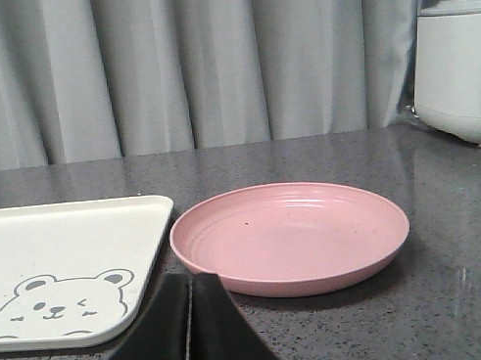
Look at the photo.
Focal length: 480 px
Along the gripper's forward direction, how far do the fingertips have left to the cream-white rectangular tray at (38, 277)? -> 0.280 m
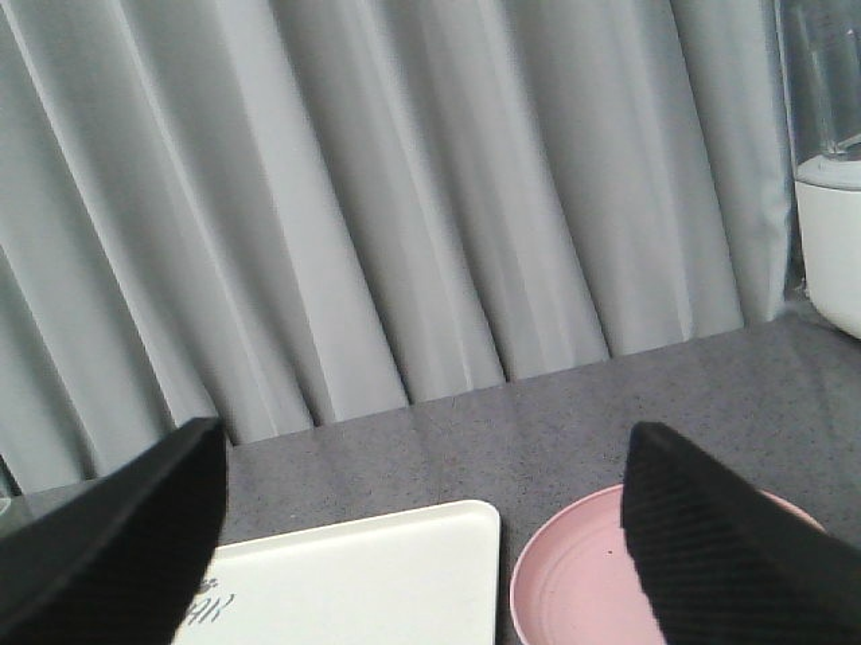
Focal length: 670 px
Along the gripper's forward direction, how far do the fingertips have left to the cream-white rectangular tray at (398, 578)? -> 0.309 m
